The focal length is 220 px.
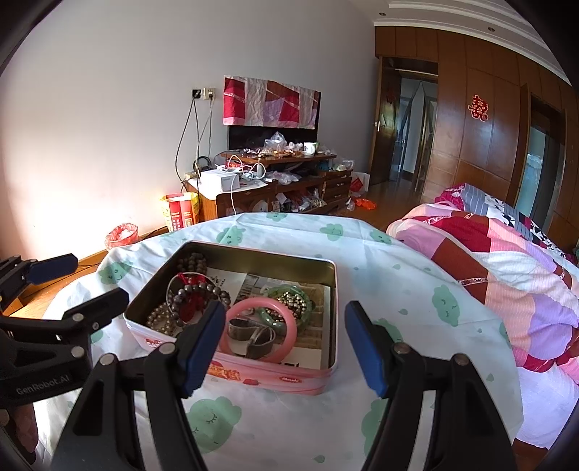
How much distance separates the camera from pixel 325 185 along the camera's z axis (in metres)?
1.812

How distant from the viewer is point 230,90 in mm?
1140

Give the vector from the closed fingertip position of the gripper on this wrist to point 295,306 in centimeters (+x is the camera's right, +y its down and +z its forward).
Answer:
(1.3, 2.7, 10.1)

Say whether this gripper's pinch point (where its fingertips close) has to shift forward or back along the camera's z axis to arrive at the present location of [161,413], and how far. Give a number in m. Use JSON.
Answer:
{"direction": "back", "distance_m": 0.087}

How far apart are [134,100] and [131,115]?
0.328ft

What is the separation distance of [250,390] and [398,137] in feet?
14.458

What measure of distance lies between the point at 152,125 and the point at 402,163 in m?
4.616

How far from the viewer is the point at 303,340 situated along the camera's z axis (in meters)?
0.213

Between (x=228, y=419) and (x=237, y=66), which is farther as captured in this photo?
(x=237, y=66)

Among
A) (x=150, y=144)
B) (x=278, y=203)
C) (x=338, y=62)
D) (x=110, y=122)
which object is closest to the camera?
(x=110, y=122)

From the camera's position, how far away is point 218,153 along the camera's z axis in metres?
1.478

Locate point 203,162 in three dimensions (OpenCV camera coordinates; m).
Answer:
(-0.566, -0.603, 1.437)

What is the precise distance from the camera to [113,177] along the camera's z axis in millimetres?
1055

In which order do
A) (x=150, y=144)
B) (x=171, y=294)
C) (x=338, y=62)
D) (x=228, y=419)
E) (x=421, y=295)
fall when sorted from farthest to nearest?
(x=338, y=62) > (x=150, y=144) > (x=421, y=295) > (x=171, y=294) > (x=228, y=419)

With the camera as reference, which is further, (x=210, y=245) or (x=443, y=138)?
(x=443, y=138)

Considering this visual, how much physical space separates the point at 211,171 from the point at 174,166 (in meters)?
0.333

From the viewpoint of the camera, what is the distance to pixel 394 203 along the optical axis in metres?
2.577

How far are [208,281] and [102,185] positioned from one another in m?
1.380

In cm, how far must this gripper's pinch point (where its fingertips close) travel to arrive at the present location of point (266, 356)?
8.3

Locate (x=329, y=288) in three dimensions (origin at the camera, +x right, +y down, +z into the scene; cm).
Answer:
(6.0, 5.2, 27.4)

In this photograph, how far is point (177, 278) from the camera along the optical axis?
228 mm

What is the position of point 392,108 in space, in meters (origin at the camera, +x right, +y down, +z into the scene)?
(1.762, -2.218, 2.716)

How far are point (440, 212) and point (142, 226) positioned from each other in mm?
1754

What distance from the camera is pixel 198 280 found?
235 millimetres

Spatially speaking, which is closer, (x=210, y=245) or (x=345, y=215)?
(x=210, y=245)

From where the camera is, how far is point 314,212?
183.4 centimetres

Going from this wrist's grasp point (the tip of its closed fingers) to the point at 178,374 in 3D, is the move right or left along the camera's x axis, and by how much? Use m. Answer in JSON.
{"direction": "left", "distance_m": 0.038}
